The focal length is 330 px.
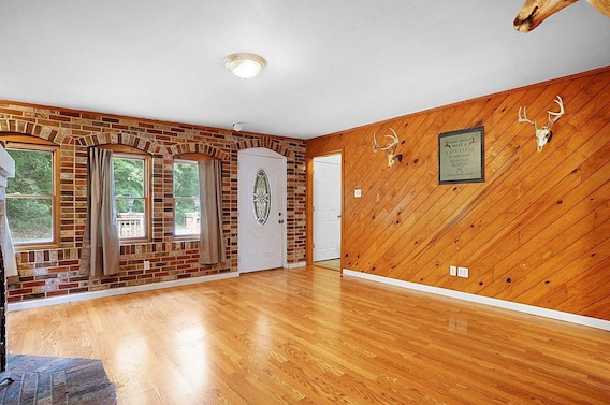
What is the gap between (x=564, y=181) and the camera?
3.34 meters

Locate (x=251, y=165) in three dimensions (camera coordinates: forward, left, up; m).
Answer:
(5.72, 0.93, 0.63)

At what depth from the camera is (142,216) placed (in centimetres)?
465

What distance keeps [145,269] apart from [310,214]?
3.07 m

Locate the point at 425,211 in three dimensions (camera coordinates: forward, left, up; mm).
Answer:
(4446, -1603, -116)

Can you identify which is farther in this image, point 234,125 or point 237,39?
point 234,125

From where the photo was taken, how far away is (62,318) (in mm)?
3416

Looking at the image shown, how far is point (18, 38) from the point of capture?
2.34 metres

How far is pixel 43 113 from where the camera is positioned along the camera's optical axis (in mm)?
3935

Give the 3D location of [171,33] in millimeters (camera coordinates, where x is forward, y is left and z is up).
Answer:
(2317, 944, 1187)

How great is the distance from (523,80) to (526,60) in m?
0.54

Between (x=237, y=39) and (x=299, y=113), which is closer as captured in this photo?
(x=237, y=39)

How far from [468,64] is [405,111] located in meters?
1.48

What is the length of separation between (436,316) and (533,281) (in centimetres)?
109

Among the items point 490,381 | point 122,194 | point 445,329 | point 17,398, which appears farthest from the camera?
point 122,194

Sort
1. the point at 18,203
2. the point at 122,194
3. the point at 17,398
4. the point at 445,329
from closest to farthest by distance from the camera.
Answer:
the point at 17,398, the point at 445,329, the point at 18,203, the point at 122,194

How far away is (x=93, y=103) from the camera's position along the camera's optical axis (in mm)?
3883

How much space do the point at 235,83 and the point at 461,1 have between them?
2070 mm

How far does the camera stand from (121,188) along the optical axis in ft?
14.7

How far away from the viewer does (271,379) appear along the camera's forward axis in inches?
86.7

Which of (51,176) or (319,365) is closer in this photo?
(319,365)

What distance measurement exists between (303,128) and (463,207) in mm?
2655

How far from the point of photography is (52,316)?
349cm
